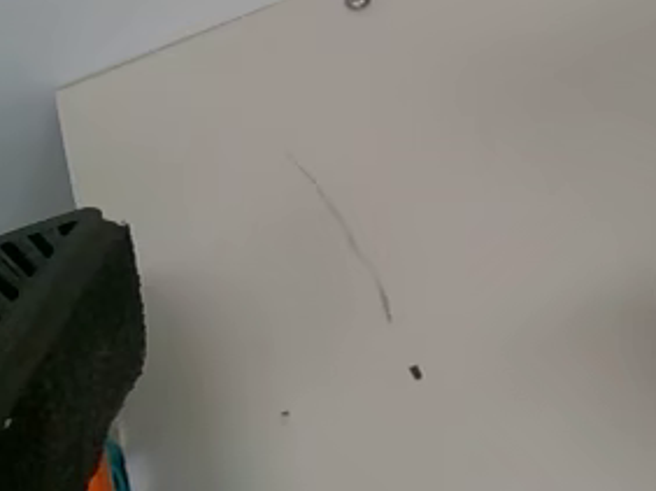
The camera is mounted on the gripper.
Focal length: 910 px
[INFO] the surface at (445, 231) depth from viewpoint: 41.5 cm
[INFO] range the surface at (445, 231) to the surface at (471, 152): 4.2 cm
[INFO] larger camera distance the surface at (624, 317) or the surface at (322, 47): the surface at (322, 47)
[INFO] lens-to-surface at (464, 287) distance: 40.1 cm
